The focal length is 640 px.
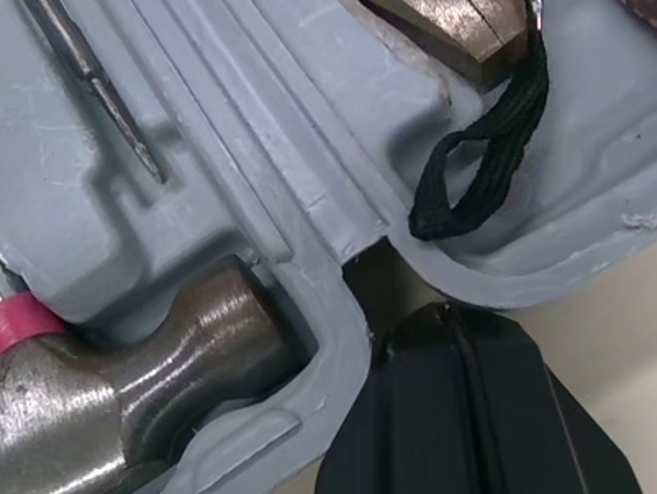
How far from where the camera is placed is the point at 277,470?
8.5cm

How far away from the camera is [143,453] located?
9.2 cm

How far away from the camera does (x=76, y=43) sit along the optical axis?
118mm

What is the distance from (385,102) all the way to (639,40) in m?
0.043

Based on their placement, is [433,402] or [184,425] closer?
[433,402]

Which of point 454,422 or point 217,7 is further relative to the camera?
point 217,7

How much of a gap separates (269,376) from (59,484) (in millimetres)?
33

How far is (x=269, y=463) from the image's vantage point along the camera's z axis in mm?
86

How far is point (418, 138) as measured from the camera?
0.096 metres

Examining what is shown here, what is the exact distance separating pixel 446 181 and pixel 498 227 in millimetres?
11

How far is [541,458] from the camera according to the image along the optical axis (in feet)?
0.199

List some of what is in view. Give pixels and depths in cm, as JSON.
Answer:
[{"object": "hammer", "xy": [69, 412], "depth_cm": 9.5}]

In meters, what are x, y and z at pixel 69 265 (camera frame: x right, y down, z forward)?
(-0.040, 0.003, 0.104)

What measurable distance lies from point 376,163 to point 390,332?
25mm

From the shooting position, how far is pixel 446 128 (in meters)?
0.098

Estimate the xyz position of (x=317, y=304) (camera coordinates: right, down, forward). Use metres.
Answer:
(-0.001, 0.008, 0.090)

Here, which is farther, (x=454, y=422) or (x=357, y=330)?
(x=357, y=330)

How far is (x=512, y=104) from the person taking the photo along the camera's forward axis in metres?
0.098
